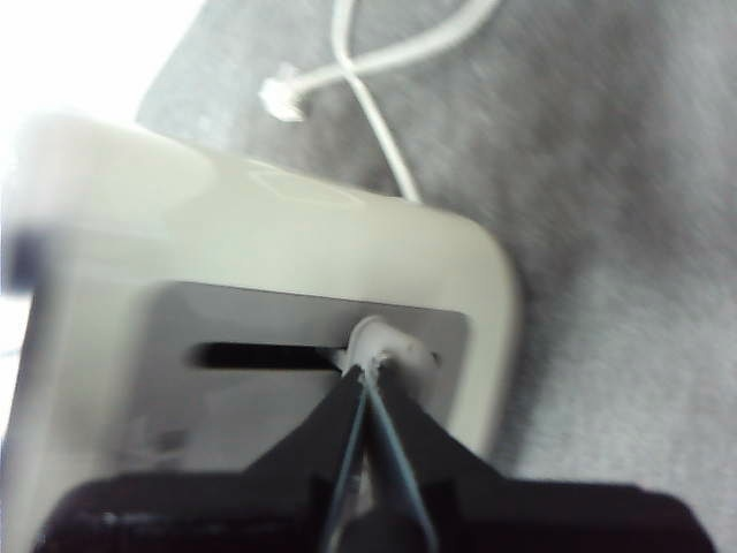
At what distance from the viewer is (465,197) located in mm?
260

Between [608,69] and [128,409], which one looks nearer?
[128,409]

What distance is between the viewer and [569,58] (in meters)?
0.223

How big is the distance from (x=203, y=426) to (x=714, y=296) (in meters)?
0.159

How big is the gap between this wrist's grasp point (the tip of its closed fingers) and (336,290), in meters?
0.029

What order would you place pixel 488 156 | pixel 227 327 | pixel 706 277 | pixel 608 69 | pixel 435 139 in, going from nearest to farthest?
1. pixel 227 327
2. pixel 706 277
3. pixel 608 69
4. pixel 488 156
5. pixel 435 139

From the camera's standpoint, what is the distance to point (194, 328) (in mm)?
127

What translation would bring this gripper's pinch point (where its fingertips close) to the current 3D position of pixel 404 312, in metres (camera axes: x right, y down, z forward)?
(0.009, -0.014, 0.031)

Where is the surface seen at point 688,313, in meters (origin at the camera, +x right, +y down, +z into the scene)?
(0.102, 0.013, 0.172)

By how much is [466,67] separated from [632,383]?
17.7 cm

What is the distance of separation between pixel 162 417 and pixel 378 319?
0.064 m

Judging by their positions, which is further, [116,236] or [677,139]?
[677,139]

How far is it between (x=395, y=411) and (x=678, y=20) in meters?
0.180

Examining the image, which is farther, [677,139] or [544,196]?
[544,196]

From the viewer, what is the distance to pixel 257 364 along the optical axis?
0.456 ft

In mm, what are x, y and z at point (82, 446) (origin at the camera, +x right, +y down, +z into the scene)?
(-67, 39, 119)

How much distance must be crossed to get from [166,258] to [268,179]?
0.144ft

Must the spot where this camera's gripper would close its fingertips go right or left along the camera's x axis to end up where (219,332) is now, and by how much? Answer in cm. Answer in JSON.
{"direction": "left", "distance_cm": 4.0}

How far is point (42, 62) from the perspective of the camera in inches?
33.69

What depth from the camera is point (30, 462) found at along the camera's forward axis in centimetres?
11.4

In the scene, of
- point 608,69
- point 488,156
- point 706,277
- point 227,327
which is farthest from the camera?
point 488,156

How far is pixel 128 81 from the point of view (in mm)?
935

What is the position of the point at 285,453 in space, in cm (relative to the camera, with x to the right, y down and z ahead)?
(-1.5, 2.9, 8.6)

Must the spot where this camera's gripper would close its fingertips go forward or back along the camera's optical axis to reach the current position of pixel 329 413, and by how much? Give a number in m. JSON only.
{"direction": "back", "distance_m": 0.033}

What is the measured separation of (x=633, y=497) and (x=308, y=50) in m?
0.434

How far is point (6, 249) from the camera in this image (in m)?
0.110

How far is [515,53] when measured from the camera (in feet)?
0.812
